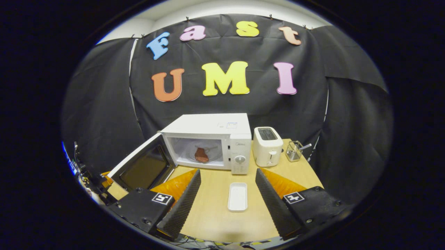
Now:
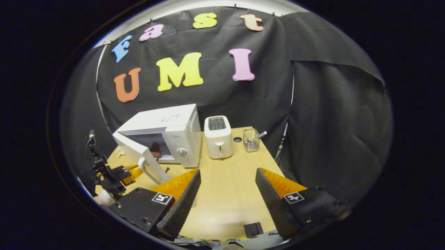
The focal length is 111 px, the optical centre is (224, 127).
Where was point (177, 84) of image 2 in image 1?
[223, 91]
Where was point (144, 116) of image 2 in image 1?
[194, 120]
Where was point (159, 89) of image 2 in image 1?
[204, 93]
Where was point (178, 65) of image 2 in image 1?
[224, 72]
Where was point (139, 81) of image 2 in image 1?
[182, 83]
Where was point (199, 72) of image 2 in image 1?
[246, 82]
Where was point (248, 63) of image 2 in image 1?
[291, 77]
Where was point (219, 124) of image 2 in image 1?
[269, 134]
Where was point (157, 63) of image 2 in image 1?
[202, 67]
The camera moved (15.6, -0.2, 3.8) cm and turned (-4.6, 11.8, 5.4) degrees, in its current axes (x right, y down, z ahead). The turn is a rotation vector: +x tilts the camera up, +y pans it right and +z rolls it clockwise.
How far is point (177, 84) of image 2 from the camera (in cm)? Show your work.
In image 1: (223, 91)
Lens distortion: too large to triangulate
Estimated depth ≈ 74.9 cm
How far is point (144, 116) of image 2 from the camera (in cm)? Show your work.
In image 1: (194, 120)
Lens distortion: too large to triangulate
Estimated depth ≈ 51.5 cm
